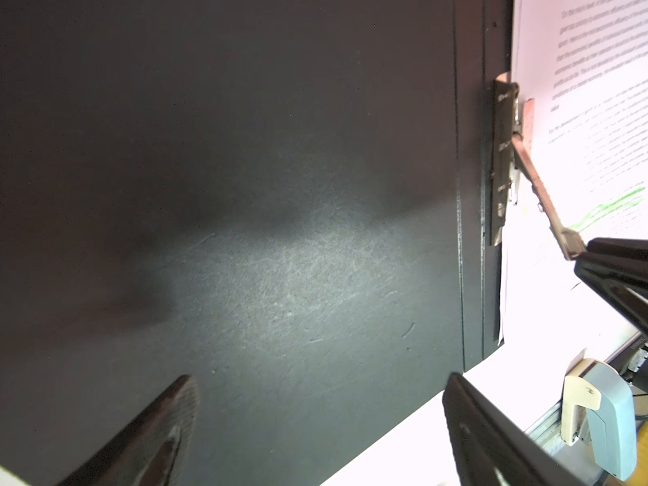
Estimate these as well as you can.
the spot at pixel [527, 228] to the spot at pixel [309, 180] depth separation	0.087 m.
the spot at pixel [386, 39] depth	0.112 m.
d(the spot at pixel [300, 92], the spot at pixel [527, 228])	0.192 m.
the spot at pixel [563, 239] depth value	0.149 m.
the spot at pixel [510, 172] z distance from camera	0.169 m.
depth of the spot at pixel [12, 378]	0.092 m.
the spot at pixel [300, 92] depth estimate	0.104 m.
